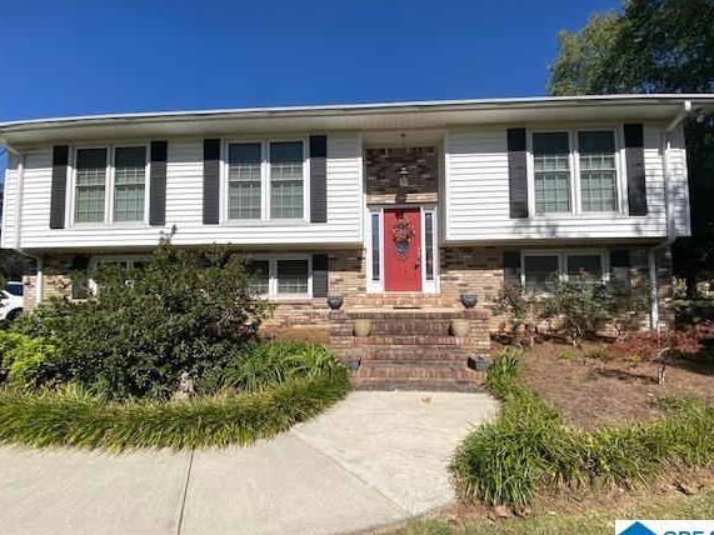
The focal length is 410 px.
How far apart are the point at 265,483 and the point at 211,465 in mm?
599

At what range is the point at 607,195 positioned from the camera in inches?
354

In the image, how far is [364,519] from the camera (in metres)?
2.71

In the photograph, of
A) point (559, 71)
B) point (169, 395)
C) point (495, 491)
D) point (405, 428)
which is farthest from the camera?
point (559, 71)

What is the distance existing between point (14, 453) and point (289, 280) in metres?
6.48

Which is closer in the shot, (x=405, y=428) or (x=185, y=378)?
(x=405, y=428)

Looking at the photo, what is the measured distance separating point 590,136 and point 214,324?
8.74m

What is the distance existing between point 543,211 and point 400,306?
382 centimetres

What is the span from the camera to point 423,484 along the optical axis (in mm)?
3118

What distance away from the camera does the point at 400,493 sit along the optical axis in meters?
3.01

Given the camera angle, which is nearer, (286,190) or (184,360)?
(184,360)

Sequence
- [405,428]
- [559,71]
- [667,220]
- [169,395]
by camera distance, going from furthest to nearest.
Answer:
[559,71] → [667,220] → [169,395] → [405,428]

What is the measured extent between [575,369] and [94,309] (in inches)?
272

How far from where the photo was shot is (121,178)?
32.8 ft

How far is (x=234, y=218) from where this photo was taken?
31.6 feet

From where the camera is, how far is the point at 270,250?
9971mm

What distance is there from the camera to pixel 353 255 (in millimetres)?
9795

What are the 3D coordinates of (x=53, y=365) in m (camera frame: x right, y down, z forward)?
(-3.96, 1.28, 5.42)

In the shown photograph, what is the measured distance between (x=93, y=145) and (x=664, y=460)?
12.0 metres

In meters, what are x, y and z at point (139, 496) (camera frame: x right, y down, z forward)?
(-1.60, 1.69, 3.02)

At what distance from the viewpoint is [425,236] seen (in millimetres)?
9935

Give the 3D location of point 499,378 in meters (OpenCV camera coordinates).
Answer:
(1.95, 1.52, 5.56)

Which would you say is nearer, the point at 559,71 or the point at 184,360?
the point at 184,360
